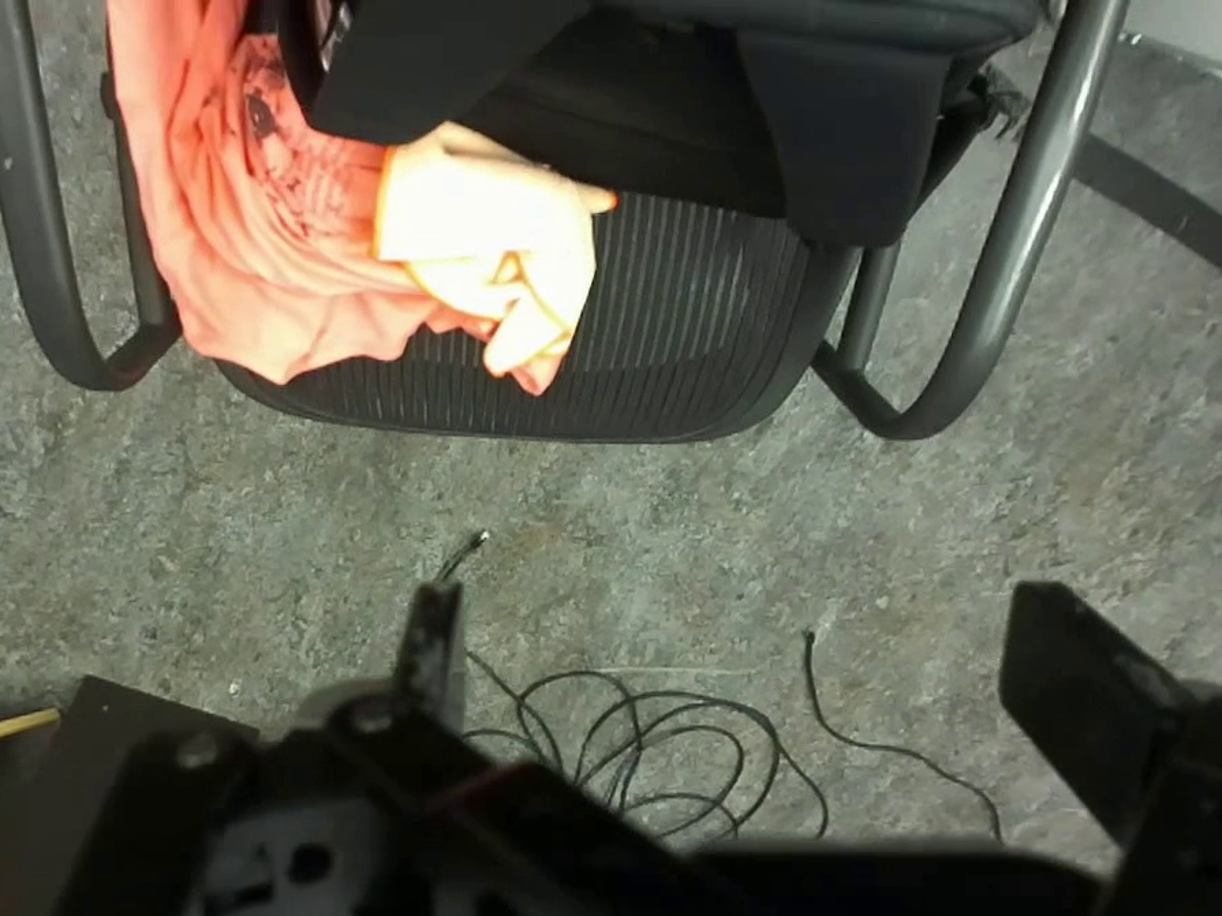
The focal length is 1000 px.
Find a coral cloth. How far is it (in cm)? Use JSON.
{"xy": [260, 189], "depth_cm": 67.4}
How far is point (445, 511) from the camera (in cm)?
148.2
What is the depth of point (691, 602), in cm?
156.9
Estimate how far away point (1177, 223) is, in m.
1.247
